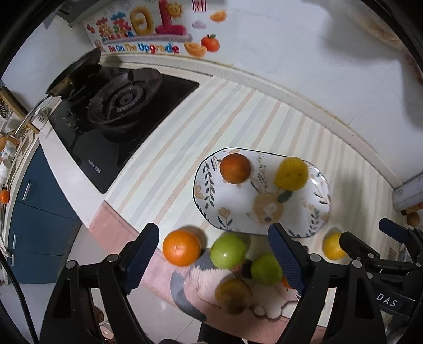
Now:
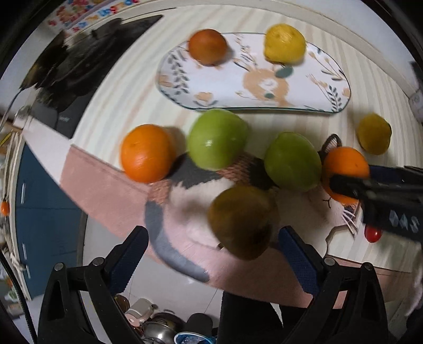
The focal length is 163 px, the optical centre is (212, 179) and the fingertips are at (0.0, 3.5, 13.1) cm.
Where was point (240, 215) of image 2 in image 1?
[234, 298]
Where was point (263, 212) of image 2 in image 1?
[245, 298]
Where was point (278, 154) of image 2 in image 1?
[259, 266]
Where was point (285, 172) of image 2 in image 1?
[260, 277]
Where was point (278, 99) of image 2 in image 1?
[273, 223]
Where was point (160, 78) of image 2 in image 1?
[195, 189]
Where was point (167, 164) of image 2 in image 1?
[194, 259]
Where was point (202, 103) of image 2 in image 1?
[222, 220]
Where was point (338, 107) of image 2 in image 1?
[312, 231]
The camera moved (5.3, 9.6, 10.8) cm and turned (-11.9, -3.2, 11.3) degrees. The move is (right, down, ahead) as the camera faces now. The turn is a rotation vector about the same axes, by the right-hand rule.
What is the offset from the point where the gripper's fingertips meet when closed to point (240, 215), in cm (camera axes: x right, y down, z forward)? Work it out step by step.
Match in image 1: (234, 298)
Lens distortion: too large to triangulate
Depth by eye ≈ 11.1 cm
Right of the camera = (x − centre x) × depth ÷ focal length = (240 − 212) × 11.1 ÷ 163 = 1.9 cm
Down from the camera = (y − centre y) × depth ÷ focal length = (215 − 179) × 11.1 ÷ 163 = 2.5 cm
From the fingertips = (right, down, depth) − fingertips = (1.9, 2.5, 11.1) − (0.0, 3.5, 13.1) = (1.9, -1.0, -2.0) cm
Between the fingers? maybe
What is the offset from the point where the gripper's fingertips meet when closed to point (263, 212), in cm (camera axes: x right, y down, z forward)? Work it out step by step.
Match in image 1: (245, 298)
Lens distortion: too large to triangulate
Depth by eye ≈ 11.1 cm
Right of the camera = (x − centre x) × depth ÷ focal length = (263 − 212) × 11.1 ÷ 163 = 3.5 cm
Down from the camera = (y − centre y) × depth ÷ focal length = (212 − 179) × 11.1 ÷ 163 = 2.2 cm
From the fingertips = (right, down, depth) − fingertips = (3.5, 2.2, 11.1) − (0.0, 3.5, 13.1) = (3.5, -1.3, -2.0) cm
Between the fingers? maybe
